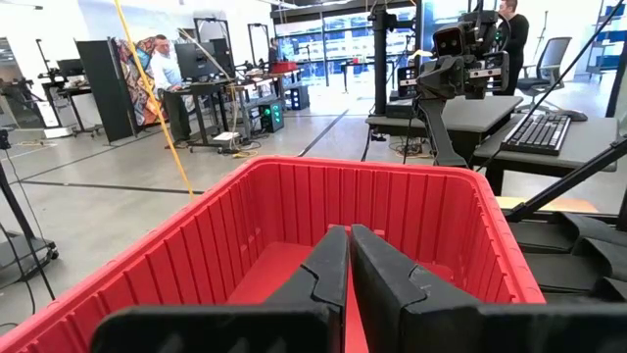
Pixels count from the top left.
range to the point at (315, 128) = 192 inches
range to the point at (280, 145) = 167 inches
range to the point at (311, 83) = 234 inches
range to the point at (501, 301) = 13 inches
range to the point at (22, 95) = 200 inches
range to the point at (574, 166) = 34 inches
